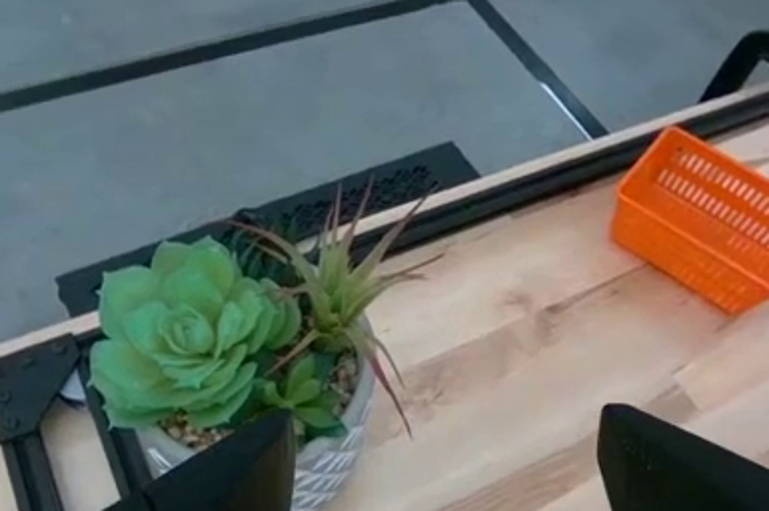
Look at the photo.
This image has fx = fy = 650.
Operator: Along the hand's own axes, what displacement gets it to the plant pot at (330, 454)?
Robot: Left 4.1 cm, then down 12.2 cm, then forward 19.5 cm
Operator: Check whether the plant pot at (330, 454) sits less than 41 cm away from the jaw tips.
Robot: Yes
